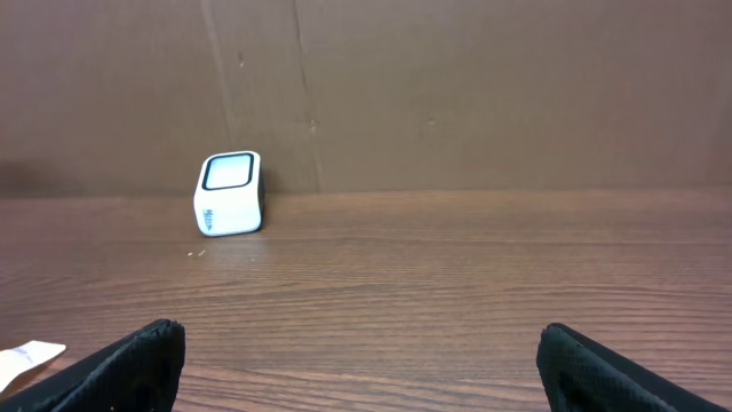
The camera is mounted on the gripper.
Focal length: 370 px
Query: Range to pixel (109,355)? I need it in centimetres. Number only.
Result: 7.2
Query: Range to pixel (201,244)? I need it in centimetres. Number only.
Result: 52.1
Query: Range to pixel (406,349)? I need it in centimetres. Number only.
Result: 32.4
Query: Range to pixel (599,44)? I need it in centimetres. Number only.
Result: 49.8
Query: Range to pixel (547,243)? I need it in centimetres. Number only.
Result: 45.6
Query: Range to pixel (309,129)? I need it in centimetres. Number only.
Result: 61.1
